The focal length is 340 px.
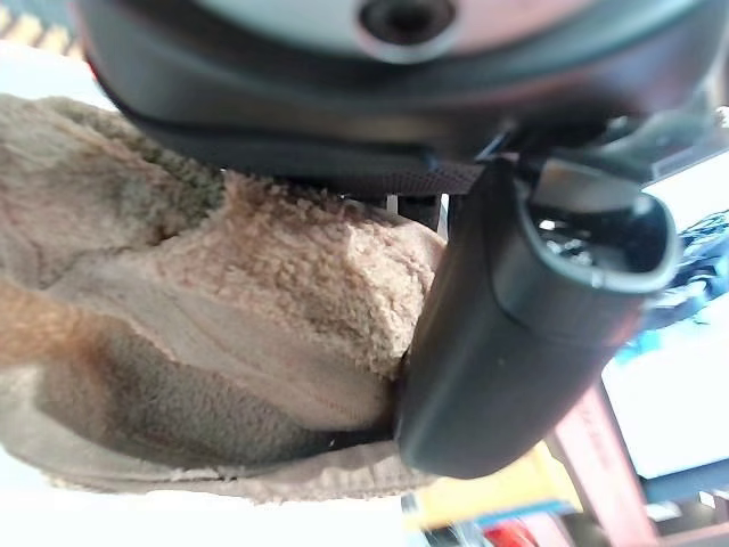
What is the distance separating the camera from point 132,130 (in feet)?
0.272

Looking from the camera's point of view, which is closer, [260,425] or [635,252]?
[635,252]

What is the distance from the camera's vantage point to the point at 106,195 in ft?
0.265

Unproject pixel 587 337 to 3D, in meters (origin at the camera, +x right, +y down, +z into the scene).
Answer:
(0.036, 0.009, 0.061)

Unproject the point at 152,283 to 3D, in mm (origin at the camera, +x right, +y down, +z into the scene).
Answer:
(-56, -1, 84)

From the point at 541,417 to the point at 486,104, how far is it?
67 mm

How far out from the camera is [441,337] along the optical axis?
0.081 meters

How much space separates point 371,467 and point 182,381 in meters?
0.062

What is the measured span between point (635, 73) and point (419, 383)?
2.82 inches

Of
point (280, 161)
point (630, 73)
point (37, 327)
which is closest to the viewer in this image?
point (630, 73)

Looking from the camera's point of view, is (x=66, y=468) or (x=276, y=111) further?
(x=66, y=468)

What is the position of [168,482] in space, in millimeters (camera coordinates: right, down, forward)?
(-66, 60, 106)

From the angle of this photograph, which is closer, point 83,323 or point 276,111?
point 276,111

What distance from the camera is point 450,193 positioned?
79 mm

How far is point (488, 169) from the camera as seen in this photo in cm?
6.4

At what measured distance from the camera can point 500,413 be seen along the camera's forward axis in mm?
80

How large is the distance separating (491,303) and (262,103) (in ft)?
0.165

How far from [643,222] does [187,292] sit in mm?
96

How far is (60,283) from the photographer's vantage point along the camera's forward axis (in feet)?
0.292

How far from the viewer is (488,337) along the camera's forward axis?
0.069 m

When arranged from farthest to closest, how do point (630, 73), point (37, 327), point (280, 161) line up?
point (37, 327), point (280, 161), point (630, 73)

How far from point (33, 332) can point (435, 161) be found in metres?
0.124

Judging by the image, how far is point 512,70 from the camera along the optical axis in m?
0.046
